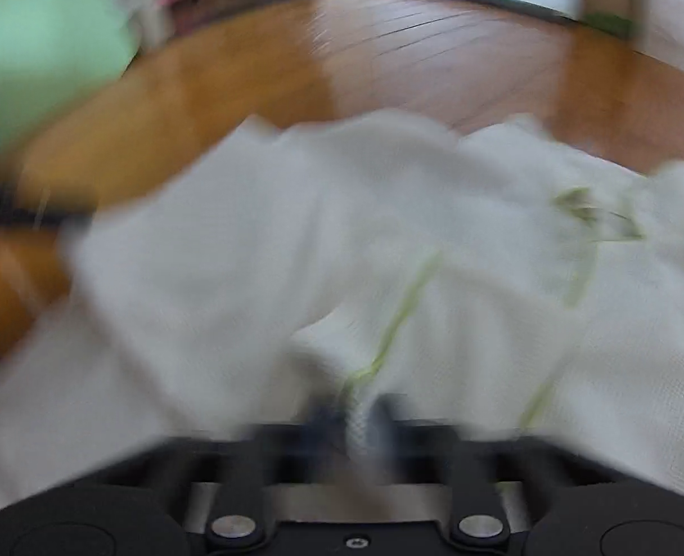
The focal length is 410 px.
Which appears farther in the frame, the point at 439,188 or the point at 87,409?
the point at 439,188

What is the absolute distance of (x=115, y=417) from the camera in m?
0.18

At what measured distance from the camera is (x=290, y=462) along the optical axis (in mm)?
84

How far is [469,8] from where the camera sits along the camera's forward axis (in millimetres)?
743

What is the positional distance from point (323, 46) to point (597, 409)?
588mm

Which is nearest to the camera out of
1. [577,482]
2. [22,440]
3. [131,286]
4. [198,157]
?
[577,482]

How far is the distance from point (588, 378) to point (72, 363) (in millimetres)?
272

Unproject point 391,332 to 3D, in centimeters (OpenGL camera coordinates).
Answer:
(2.3, -2.5, -19.2)

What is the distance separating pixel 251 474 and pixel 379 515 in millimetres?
77

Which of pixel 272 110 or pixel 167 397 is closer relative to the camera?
pixel 167 397

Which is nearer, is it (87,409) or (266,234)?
(87,409)

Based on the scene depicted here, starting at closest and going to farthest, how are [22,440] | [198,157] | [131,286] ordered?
[22,440]
[131,286]
[198,157]

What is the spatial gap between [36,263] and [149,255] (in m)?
0.13

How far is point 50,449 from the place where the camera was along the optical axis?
16.5 centimetres

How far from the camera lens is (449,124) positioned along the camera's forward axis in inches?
13.15

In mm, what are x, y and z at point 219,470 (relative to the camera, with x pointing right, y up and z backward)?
(-25, -39, -76)

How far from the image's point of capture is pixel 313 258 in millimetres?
232

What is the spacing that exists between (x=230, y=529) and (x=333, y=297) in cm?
16.3

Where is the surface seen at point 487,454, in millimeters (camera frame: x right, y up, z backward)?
(30, -36, -77)

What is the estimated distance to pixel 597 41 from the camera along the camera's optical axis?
0.59 m

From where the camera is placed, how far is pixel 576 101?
1.232 ft

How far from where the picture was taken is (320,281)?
22.1 centimetres

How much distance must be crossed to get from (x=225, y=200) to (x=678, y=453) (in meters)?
0.30
